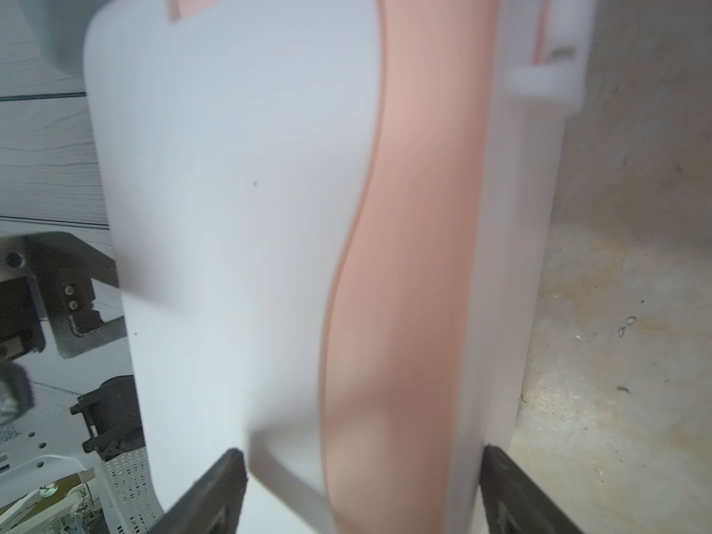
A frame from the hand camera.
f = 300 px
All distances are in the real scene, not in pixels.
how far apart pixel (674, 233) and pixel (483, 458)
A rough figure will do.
about 141 millimeters
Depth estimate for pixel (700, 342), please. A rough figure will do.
about 135 millimeters
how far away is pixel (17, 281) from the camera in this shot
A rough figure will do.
about 154 millimeters
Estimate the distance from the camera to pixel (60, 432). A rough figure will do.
about 338 millimeters
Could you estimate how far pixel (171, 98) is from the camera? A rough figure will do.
about 79 millimeters
